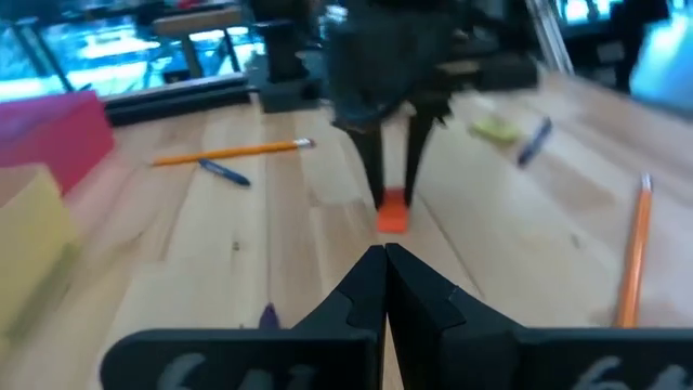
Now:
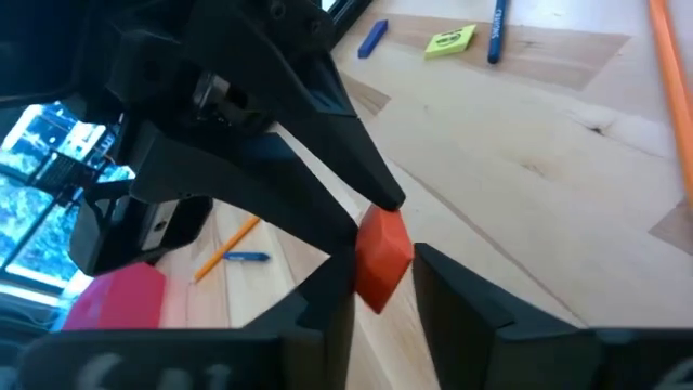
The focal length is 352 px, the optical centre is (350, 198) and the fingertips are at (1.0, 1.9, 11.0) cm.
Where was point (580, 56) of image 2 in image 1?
[583, 192]
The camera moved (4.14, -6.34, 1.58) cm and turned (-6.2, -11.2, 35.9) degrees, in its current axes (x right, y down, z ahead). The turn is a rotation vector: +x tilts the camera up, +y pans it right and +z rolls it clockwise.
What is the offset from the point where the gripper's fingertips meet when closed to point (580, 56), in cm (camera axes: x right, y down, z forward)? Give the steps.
Match in image 1: (583, 192)
Lens distortion: small
Corrected for the turn = (583, 192) rotated by (6.2, 11.2, -35.9) degrees = (630, -35)
Disparity in y = -35 - 56 = -91 px
Pixels from centre = -35 - 198 = -233 px
Depth = (focal length * move down - pixels from centre * move ahead) / disparity = (352 * (-6.34) - (-233) * 1.58) / (-91) = (-2231.68 - (-368.14)) / (-91) = -1863.54 / (-91) = 20.5 cm
Right of the camera ≈ 13.7 cm
Down from the camera ≈ -8.3 cm
Offset = (right, down, depth) - fingertips = (13.7, -8.3, 20.5) - (1.0, 1.9, 11.0) = (12.7, -10.2, 9.5) cm
If I closed now, would that point be between the fingertips? no
